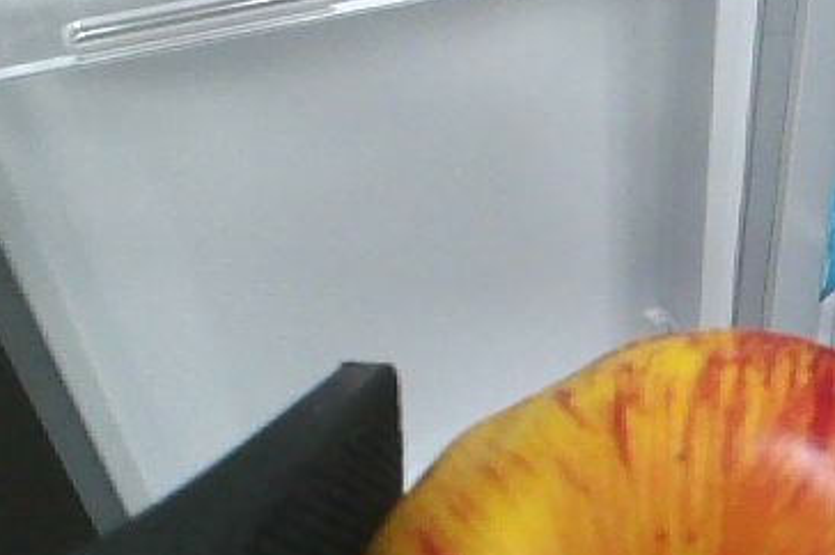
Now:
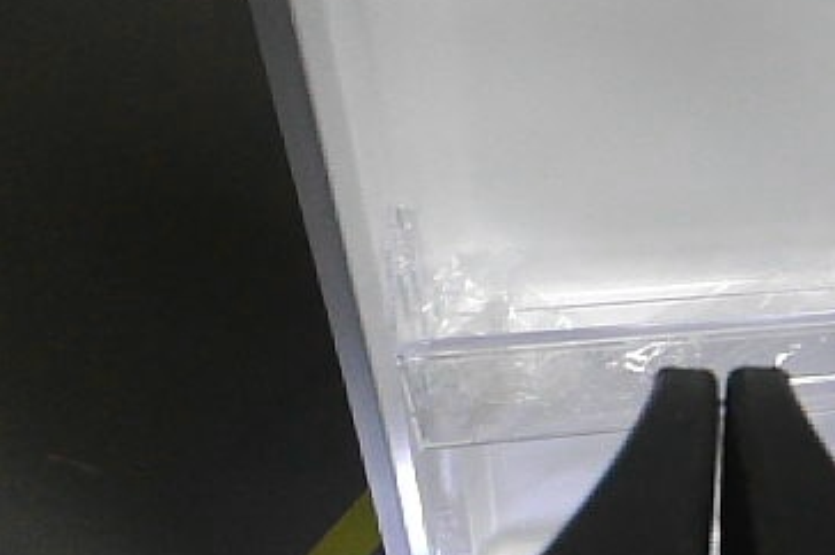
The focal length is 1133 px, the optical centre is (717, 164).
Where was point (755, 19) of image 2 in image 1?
[467, 264]
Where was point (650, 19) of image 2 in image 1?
[380, 289]
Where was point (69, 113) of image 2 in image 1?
out of view
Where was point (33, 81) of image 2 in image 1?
out of view
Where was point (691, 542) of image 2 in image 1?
on the gripper
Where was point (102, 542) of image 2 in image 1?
out of view
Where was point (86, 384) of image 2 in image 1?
out of view
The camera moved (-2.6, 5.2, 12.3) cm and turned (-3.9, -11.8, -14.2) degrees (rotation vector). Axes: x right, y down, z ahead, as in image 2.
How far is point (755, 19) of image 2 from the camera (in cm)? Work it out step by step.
In image 1: (467, 264)
Lens distortion: small
Corrected for the turn = (467, 264) rotated by (3.9, 11.8, 14.2) degrees = (695, 151)
Parallax in y = 151 - 19 = 132 px
Pixels from centre = 151 - 164 = -13 px
Depth = (focal length * move down - pixels from centre * move ahead) / parallax = (1133 * 5.2 - (-13) * 12.3) / 132 = (5891.6 - (-159.9)) / 132 = 6051.5 / 132 = 45.8 cm
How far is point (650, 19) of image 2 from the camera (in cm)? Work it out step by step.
In image 1: (380, 289)
Lens distortion: small
Corrected for the turn = (380, 289) rotated by (3.9, 11.8, 14.2) degrees = (611, 154)
Parallax in y = 154 - 19 = 135 px
Pixels from centre = 154 - 164 = -10 px
Depth = (focal length * move down - pixels from centre * move ahead) / parallax = (1133 * 5.2 - (-10) * 12.3) / 135 = (5891.6 - (-123)) / 135 = 6014.6 / 135 = 44.6 cm
